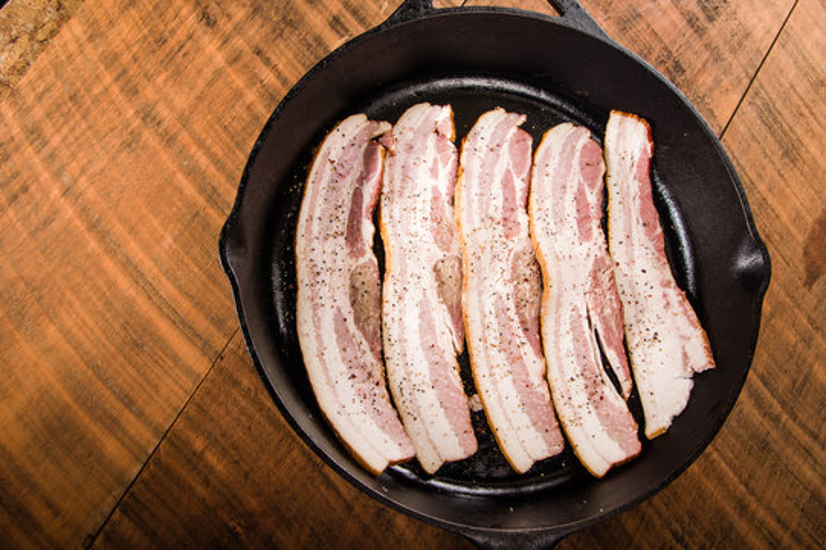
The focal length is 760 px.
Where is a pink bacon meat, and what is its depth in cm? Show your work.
Location: (423, 287)
Edges: (414, 107), (432, 471)
Size in the image = √((432 − 414)² + (471 − 107)²) = 364 px
Real size ≈ 21.5 cm
Depth = focal length × real size ÷ size in the image = 760 × 21.5 ÷ 364 = 44.9 cm
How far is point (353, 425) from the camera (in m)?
0.43
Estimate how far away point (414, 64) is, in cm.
44.5
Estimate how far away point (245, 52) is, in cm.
42.5
